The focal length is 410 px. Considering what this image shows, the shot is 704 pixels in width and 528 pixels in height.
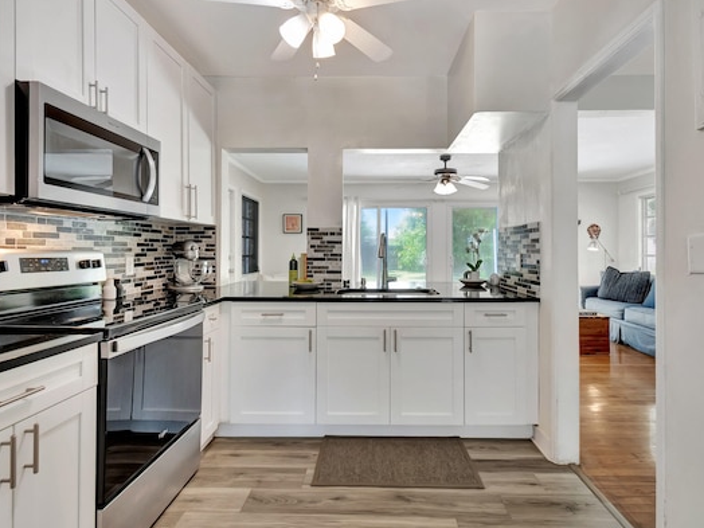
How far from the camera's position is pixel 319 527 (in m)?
1.78

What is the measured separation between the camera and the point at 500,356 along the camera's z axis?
8.11ft

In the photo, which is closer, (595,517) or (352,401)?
(595,517)

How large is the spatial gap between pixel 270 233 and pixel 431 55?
467 cm

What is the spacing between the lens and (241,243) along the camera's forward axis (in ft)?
18.5

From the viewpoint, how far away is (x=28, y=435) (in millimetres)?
1187

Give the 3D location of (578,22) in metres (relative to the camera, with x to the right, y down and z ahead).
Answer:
(1.09, -1.16, 1.91)

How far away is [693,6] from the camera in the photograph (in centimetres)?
114

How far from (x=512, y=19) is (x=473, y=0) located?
29 cm

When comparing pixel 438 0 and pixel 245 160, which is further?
pixel 245 160

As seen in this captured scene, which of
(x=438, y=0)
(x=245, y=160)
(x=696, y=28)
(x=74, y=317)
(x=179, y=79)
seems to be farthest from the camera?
(x=245, y=160)

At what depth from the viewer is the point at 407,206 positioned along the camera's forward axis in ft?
22.7

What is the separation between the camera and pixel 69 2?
64.5 inches

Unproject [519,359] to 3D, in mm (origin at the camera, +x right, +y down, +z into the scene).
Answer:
(1017, 576, 2462)

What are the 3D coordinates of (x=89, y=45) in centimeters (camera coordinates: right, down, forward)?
(-109, -91, 175)

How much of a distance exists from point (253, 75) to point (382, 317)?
2006 mm

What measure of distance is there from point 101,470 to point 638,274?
20.5ft

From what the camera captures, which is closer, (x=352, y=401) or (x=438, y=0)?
(x=438, y=0)

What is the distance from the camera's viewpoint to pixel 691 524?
1.20 meters

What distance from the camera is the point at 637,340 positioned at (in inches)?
187

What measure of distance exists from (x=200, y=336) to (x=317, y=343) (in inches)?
26.4

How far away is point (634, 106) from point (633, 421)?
82.7 inches

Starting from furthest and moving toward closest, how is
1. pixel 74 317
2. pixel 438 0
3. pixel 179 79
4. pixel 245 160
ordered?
pixel 245 160
pixel 179 79
pixel 438 0
pixel 74 317
